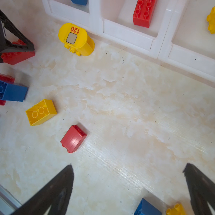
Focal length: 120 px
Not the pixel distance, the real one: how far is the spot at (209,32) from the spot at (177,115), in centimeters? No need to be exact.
15 centimeters
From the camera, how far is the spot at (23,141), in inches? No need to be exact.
It's about 12 inches away.
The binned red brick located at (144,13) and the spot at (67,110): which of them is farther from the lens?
The spot at (67,110) is further.
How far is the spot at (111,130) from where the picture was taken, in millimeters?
238 millimeters.
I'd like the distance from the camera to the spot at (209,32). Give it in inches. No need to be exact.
It's 7 inches away.
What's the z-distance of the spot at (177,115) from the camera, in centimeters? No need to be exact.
Depth: 20 centimeters.
